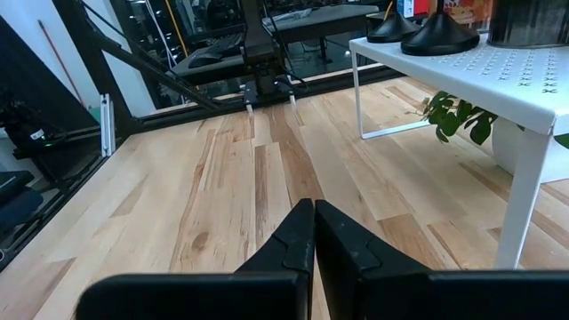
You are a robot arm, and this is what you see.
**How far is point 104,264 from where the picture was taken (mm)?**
About 334 mm.

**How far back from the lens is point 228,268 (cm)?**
Around 29.9 cm.

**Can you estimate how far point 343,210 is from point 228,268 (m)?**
About 0.144 m.

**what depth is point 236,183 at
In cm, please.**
Around 43.5 cm.

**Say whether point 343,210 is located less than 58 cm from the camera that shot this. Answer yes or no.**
Yes

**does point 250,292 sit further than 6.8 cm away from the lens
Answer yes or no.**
No

